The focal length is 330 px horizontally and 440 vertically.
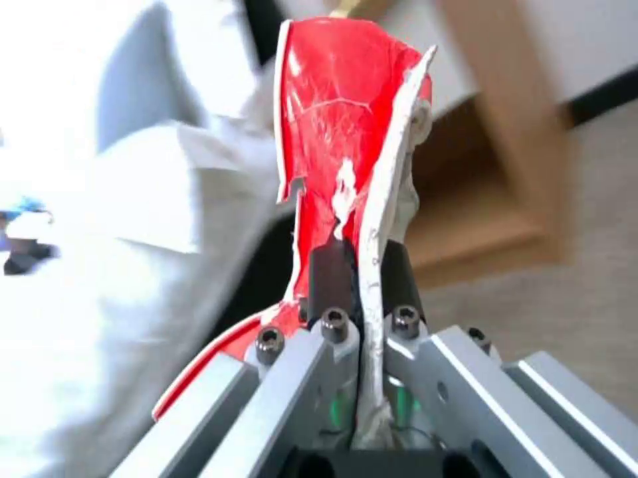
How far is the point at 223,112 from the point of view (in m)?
0.727

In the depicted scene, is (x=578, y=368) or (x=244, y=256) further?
(x=244, y=256)

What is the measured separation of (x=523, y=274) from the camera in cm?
57.0

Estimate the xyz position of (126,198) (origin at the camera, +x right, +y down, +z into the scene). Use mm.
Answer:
(-289, -48, 483)

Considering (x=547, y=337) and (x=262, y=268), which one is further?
(x=262, y=268)

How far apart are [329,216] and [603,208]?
614 millimetres

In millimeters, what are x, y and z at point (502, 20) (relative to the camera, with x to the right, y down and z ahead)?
(314, -285, 552)

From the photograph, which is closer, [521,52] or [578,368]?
[578,368]

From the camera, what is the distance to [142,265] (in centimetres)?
51.8

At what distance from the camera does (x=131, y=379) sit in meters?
0.492

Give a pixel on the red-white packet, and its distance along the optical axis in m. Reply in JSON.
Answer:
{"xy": [339, 133], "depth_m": 0.134}

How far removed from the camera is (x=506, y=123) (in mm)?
490

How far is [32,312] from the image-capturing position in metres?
0.442

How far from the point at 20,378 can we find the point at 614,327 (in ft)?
2.530

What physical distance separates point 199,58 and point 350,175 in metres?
0.744

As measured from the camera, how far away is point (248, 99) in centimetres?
76.7

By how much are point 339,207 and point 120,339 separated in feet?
1.591

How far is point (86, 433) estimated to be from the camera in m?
0.443
